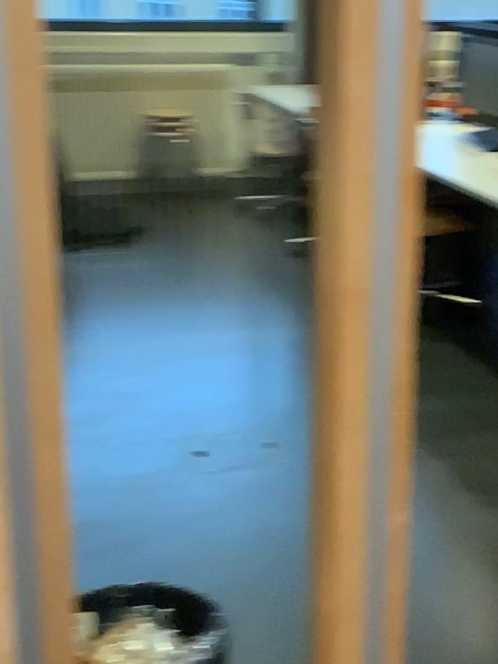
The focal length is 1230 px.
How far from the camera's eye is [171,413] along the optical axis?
4280 mm

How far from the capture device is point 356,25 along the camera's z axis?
67.8 inches

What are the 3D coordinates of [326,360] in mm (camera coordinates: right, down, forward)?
(121, 45, 1907)

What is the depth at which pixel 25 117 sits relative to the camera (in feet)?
5.44

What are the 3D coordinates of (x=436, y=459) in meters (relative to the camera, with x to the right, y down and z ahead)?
(0.60, 0.41, 3.91)

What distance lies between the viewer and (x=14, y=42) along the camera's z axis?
161 cm

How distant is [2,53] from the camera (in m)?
1.60

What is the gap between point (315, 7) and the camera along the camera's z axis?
5.75 feet

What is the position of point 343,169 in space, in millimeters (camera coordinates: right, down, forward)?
(139, -236, 1789)

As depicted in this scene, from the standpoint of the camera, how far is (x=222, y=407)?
4.30 m

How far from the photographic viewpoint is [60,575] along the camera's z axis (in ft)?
6.16

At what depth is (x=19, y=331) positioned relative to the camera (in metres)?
1.72
